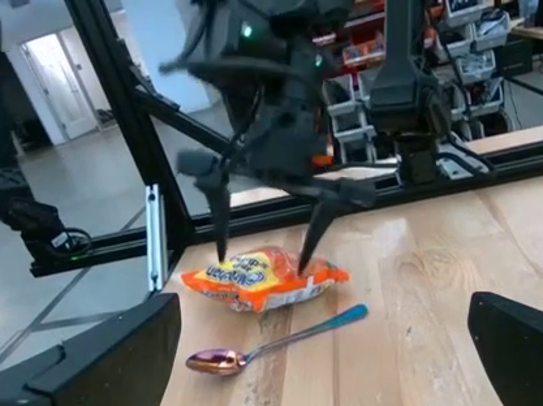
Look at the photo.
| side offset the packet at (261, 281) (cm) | left 3.2 |
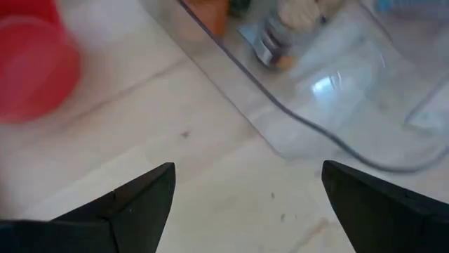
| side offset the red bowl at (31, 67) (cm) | left 17.6 |
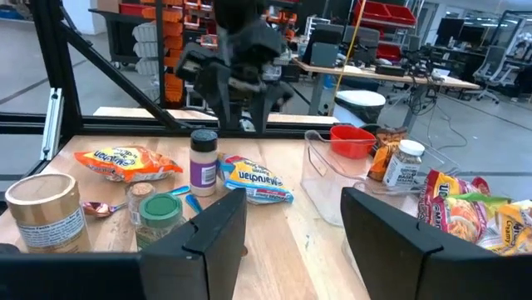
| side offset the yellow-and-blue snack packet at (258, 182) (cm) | left 2.6 |
